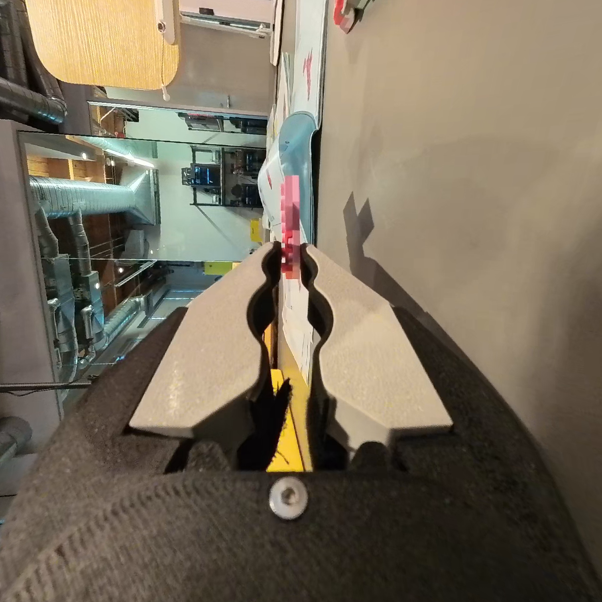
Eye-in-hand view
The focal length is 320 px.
Question: Less than 40 cm between the lens and the spot at 312,116? Answer in JSON.
Answer: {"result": true}

Question: What margin of depth does the spot at 79,185 have over the spot at 105,69 (centimeters)? Answer in JSON.
Answer: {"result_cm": 354}

Question: The spot at 249,72: more than 200 cm from the lens or not? Answer in JSON.
Answer: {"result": true}

Question: How far is the spot at 64,300 located from the spot at 249,72 (centimeters)? Answer in JSON.
Answer: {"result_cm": 343}

Question: Depth to the spot at 64,300, please. Give it in centimeters. Answer in JSON.
Answer: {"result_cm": 352}

Question: Distance of the spot at 242,6 from the lens (centimeters)? Answer in JSON.
Answer: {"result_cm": 331}

